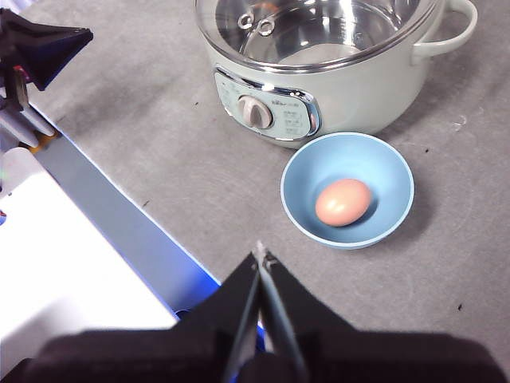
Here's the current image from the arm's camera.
width across the egg (centimetres): 6
the egg depth (from camera) (centimetres): 34
